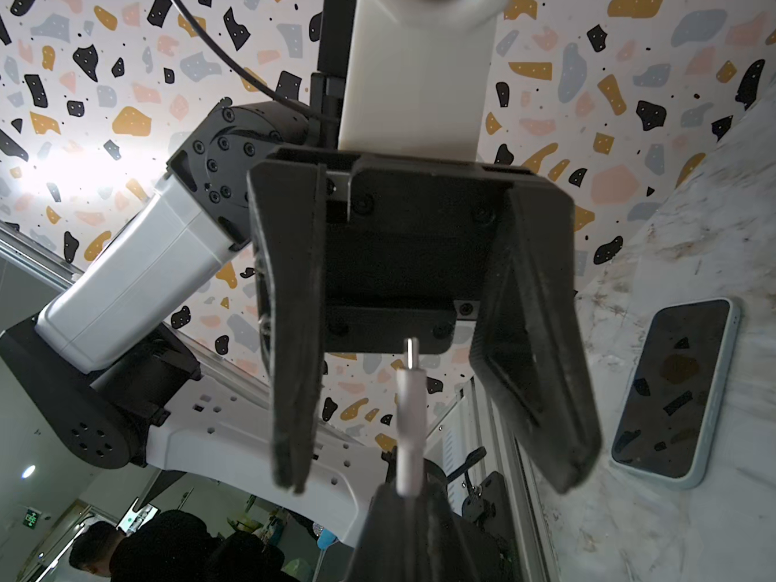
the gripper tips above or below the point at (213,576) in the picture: above
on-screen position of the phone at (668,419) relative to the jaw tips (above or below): above
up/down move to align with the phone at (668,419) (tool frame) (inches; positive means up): -5
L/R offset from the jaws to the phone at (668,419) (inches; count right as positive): 8
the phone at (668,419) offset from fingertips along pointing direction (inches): 7
